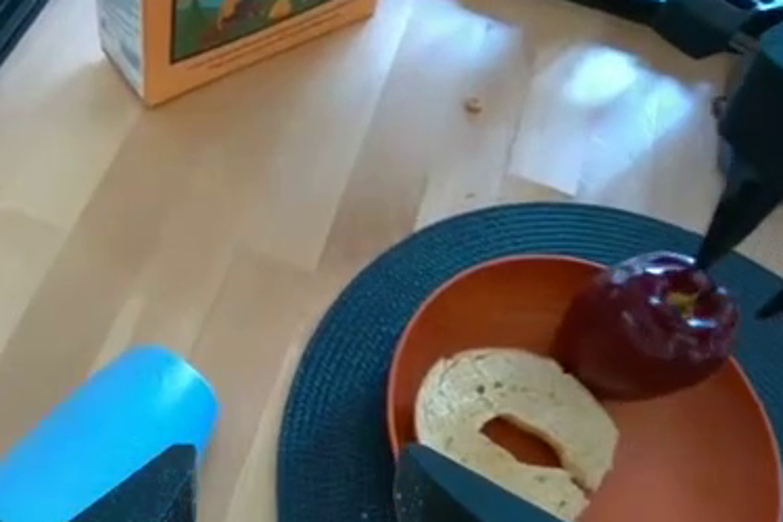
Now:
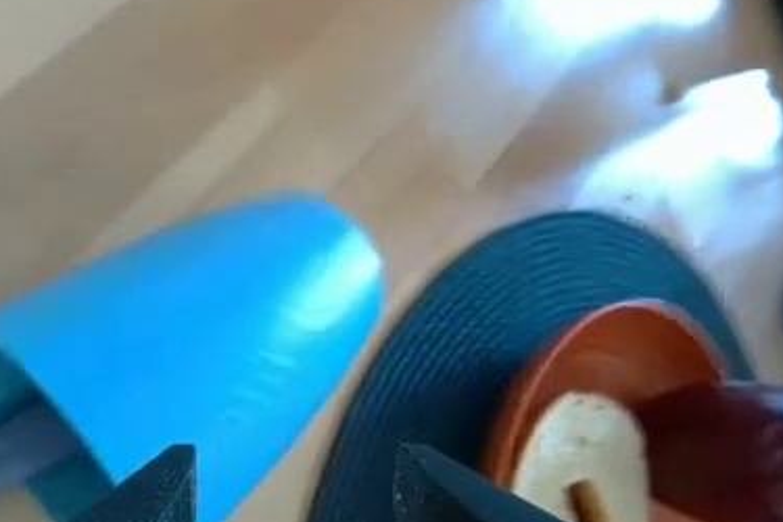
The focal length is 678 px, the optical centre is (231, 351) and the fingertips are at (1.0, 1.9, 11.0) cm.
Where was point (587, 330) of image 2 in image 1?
[431, 309]
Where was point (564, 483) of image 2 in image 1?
[476, 428]
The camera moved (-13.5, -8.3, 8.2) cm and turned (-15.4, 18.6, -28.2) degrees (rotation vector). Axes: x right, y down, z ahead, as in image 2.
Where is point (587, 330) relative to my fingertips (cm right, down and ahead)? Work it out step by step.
Match in image 1: (431, 309)
Lens distortion: small
Without the rotation = (431, 309) rotated by (15.4, -18.6, 28.2) degrees = (256, 179)
Disparity in x = 256 - 587 = -331 px
Pixels from centre = 256 - 231 = 25 px
Depth = (focal length · move right - pixels from centre · move ahead) / disparity = (678 · (-13.5) - 25 · 8.2) / (-331) = (-9153 - 205) / (-331) = -9358 / (-331) = 28.3 cm
Right of the camera = (x - centre x) · depth / focal length = (587 - 231) · 28.3 / 678 = 14.9 cm
Down from the camera = (y - centre y) · depth / focal length = (330 - 351) · 28.3 / 678 = -0.9 cm
From the fingertips = (right, down, depth) - fingertips = (14.9, -0.9, 28.3) - (1.0, 1.9, 11.0) = (13.9, -2.8, 17.3) cm
Between the fingers? no
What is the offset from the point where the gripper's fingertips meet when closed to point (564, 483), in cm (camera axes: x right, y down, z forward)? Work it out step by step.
Match in image 1: (476, 428)
Lens distortion: small
Without the rotation = (476, 428) rotated by (15.4, -18.6, 28.2) degrees = (234, 300)
Disparity in x = 234 - 564 = -330 px
Pixels from centre = 234 - 231 = 3 px
Depth = (focal length · move right - pixels from centre · move ahead) / disparity = (678 · (-13.5) - 3 · 8.2) / (-330) = (-9153 - 24.6) / (-330) = -9177.6 / (-330) = 27.8 cm
Right of the camera ≈ 13.8 cm
Down from the camera ≈ 5.5 cm
From the fingertips = (right, down, depth) - fingertips = (13.8, 5.5, 27.8) - (1.0, 1.9, 11.0) = (12.8, 3.6, 16.8) cm
Between the fingers? no
